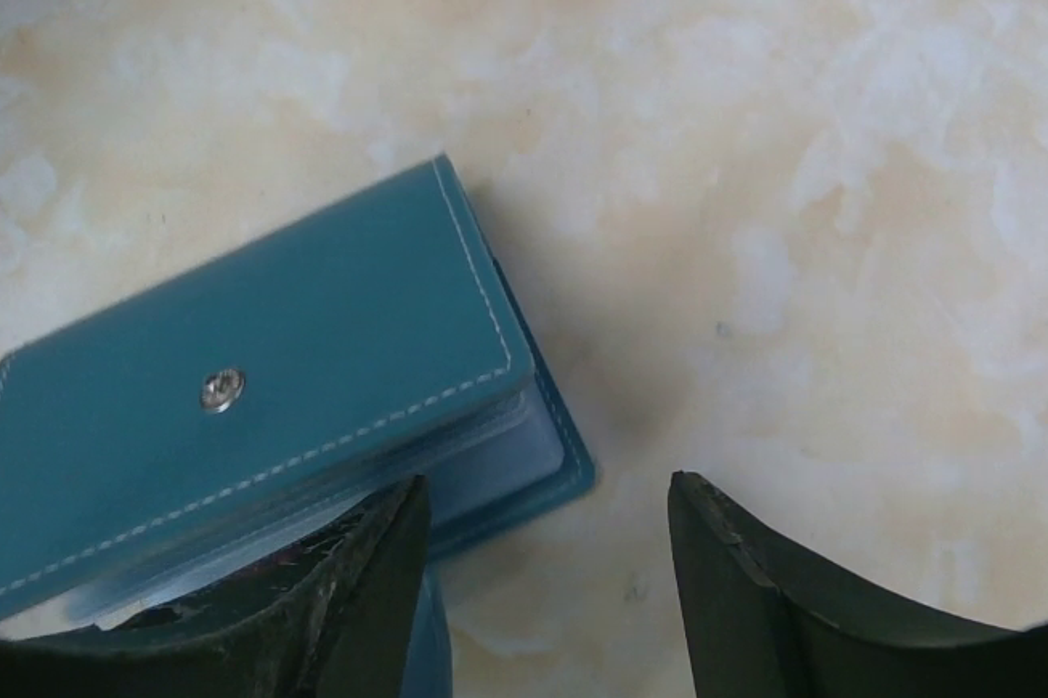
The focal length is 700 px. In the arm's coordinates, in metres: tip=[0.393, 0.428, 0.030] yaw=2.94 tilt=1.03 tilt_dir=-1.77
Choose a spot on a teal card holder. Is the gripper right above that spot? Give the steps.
Teal card holder: pixel (321, 369)
Going straight down, the gripper lands at: (552, 485)
Error right in the picture ≈ -0.041 m
Error up in the picture ≈ 0.020 m
Picture right, in the arm's axes = (cos(yaw), sin(yaw)) = (cos(2.94), sin(2.94)) = (-0.980, 0.200)
Picture up, in the arm's axes = (-sin(yaw), cos(yaw)) = (-0.200, -0.980)
Move = error right * picture right + error up * picture up = -0.041 * (-0.980, 0.200) + 0.020 * (-0.200, -0.980) = (0.036, -0.028) m
Goal = tip + move = (0.393, 0.428) + (0.036, -0.028) = (0.429, 0.400) m
Length of the move = sqrt(0.036^2 + (-0.028)^2) = 0.046 m
Lined up (within 0.02 m)? 0.046 >= 0.02, so no
